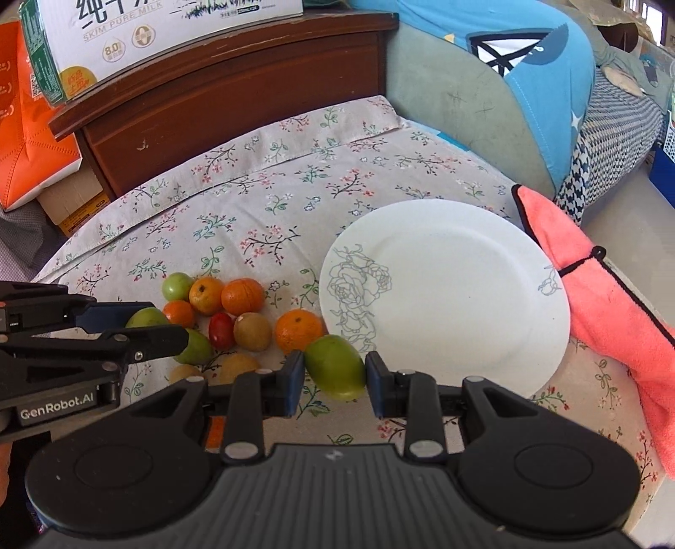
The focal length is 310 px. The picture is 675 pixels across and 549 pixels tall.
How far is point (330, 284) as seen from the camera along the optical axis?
23.9cm

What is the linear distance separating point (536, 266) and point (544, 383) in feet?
0.37

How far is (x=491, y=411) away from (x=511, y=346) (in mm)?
166

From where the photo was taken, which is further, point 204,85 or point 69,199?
point 69,199

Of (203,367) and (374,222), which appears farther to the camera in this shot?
(374,222)

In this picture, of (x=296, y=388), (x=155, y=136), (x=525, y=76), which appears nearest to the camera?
(x=296, y=388)

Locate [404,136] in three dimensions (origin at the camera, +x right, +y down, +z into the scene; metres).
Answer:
(0.102, -0.212, 0.409)

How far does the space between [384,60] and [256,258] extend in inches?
15.94

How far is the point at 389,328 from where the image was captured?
0.22m

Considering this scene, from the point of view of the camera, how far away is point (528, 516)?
3.4cm

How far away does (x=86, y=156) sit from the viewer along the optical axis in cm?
27.9

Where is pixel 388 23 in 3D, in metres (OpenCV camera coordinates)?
(0.084, -0.396, 0.350)

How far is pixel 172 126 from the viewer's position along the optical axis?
32.0 centimetres

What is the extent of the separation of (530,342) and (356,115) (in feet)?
1.23

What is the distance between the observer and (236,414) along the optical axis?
70 millimetres

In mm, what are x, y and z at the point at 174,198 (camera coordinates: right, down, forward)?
(-198, -107, 346)

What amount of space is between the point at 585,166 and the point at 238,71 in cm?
49.1

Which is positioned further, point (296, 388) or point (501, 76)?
point (501, 76)

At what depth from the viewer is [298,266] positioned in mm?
267

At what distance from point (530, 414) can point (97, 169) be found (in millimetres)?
463

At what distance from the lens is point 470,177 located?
1.144 feet

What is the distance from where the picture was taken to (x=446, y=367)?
0.655 feet

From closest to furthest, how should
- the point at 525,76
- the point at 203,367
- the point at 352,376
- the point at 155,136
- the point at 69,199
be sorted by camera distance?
the point at 352,376, the point at 203,367, the point at 525,76, the point at 155,136, the point at 69,199
